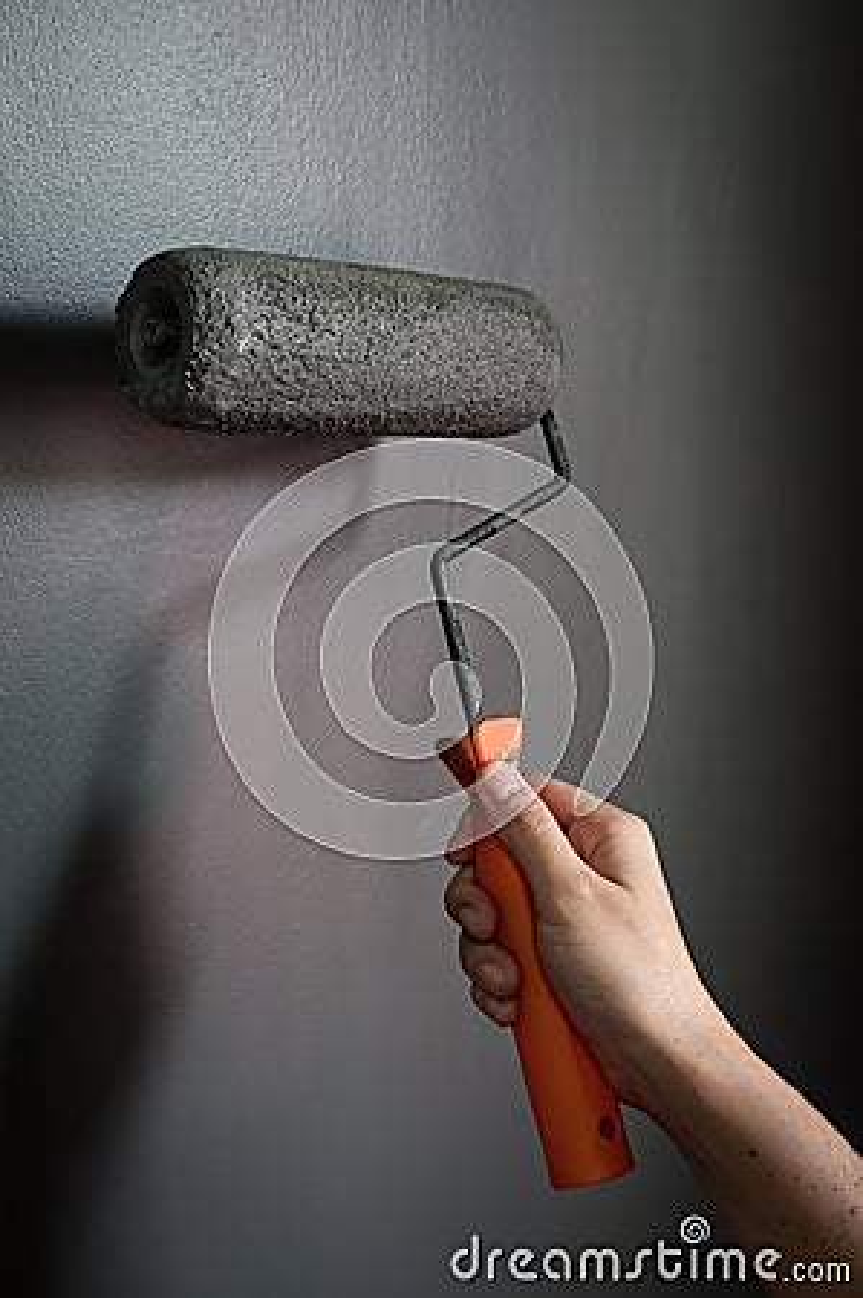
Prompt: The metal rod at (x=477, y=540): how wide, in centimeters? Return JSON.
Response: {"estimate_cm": 0.6}

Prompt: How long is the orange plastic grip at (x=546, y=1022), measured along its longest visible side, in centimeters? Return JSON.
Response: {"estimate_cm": 13.6}

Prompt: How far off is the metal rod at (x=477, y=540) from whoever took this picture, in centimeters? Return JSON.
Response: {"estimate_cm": 82.9}

